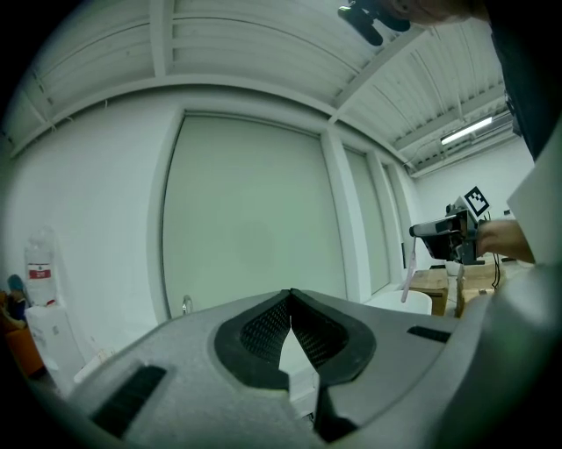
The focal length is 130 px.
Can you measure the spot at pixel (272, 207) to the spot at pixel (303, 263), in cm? 55.1 cm
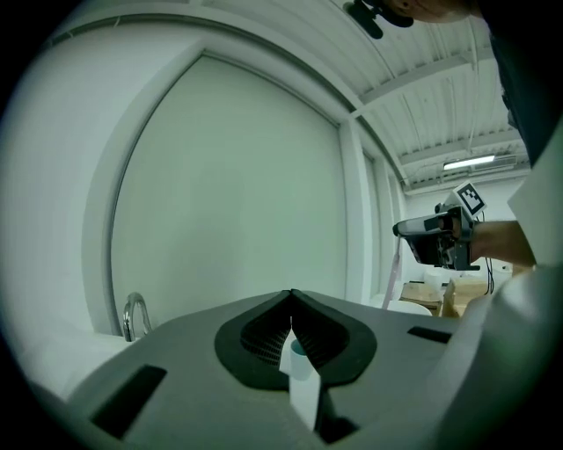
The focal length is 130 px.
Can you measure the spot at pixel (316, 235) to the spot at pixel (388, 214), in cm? 160.4 cm
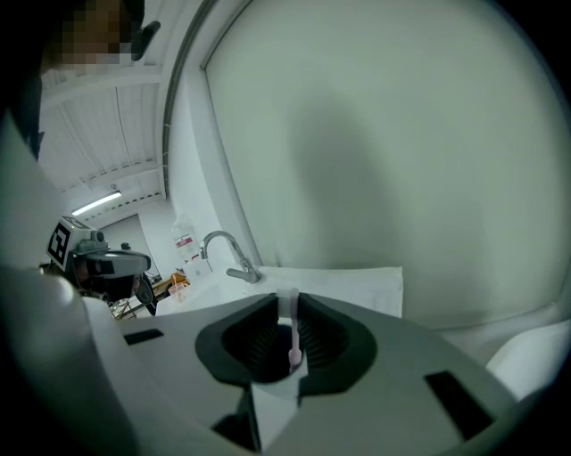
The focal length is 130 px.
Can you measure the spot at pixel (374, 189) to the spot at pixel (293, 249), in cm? 42.0 cm
